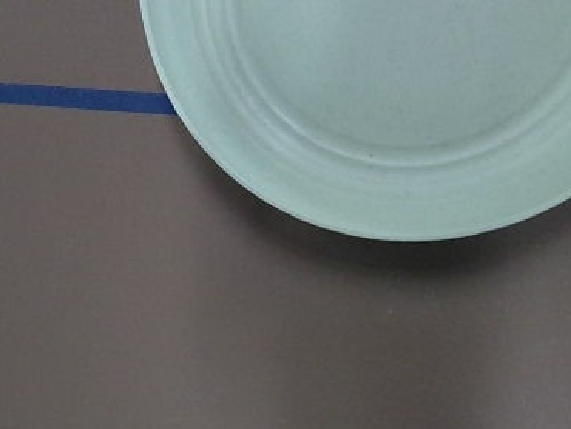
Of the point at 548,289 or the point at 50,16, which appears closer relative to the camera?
the point at 548,289

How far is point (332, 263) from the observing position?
328 millimetres

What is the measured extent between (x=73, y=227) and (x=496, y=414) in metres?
0.219

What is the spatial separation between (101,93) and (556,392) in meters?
0.252

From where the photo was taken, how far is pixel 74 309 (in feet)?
1.161

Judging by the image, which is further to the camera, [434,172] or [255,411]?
[255,411]

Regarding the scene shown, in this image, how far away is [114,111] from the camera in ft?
1.143

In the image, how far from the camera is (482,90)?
0.309m

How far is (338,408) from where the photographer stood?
32.8 cm

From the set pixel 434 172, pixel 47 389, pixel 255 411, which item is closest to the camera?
pixel 434 172

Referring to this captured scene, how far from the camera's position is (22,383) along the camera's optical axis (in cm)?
36.0

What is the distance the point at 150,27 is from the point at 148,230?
97 millimetres

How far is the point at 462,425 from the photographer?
0.317 meters

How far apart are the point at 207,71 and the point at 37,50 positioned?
0.100 meters

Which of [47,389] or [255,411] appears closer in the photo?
[255,411]

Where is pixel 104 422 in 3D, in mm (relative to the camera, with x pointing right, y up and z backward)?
(-91, -105, -352)

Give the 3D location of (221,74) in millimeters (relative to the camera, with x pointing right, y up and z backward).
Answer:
(-29, 62, -319)

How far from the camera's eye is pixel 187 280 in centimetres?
34.2

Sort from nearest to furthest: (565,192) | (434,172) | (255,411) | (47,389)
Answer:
(565,192) → (434,172) → (255,411) → (47,389)

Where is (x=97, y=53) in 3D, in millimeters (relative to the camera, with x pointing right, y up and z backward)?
(-92, 79, -350)

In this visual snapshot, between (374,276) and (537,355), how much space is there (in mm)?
77

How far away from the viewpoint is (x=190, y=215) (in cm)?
34.1

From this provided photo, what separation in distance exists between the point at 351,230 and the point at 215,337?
0.305ft
